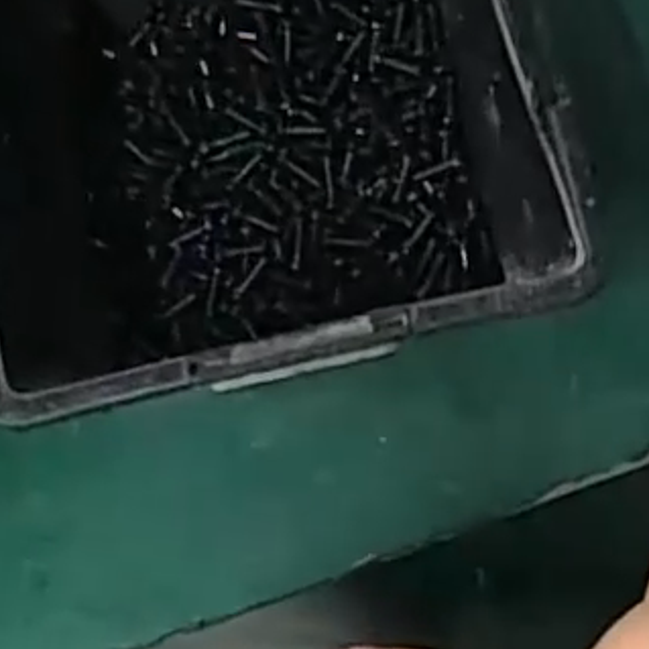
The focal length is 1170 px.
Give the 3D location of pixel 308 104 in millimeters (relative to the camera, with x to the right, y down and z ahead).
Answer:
(-4, -51, 276)

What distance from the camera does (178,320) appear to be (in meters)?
0.267

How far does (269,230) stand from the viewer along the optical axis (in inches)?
10.70

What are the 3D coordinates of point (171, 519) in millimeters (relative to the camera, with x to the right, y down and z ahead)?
(-34, 44, 268)

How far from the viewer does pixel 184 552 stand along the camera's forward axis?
0.874 ft

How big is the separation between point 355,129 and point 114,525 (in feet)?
0.349

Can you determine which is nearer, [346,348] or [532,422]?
[346,348]

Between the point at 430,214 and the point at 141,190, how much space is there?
0.219 feet

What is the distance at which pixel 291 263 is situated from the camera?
269 mm

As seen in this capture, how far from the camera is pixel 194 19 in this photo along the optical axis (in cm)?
28.3

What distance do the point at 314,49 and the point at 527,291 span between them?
10.0 centimetres

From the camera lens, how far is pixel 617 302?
0.273 metres

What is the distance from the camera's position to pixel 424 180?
0.269 meters

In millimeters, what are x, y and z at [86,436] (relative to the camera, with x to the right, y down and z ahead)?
(-55, 26, 274)

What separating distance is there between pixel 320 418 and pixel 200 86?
0.083 metres

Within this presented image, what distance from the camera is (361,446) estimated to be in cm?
26.6

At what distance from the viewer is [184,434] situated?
0.268 metres

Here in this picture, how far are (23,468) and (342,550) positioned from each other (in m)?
0.076

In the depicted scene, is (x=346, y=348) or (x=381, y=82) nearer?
(x=346, y=348)

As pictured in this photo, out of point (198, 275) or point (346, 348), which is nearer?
point (346, 348)
